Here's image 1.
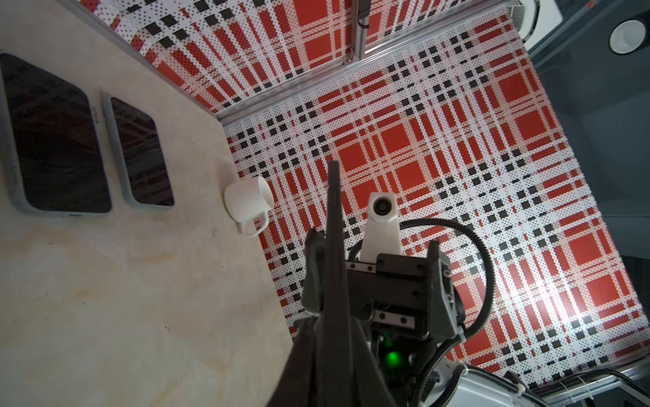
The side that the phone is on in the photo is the left.
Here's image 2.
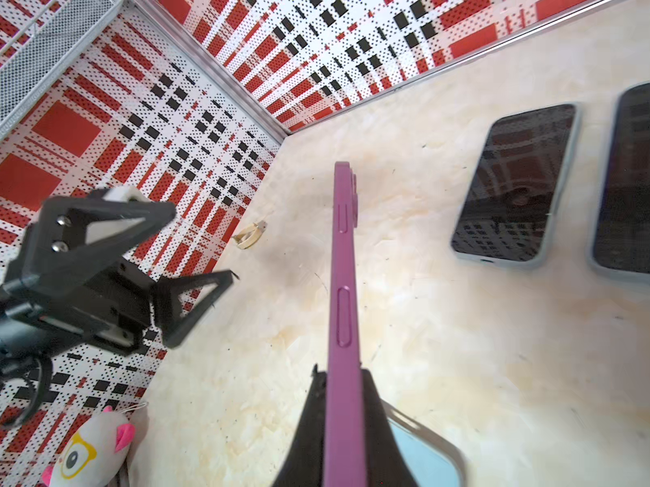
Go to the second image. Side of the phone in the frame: right.
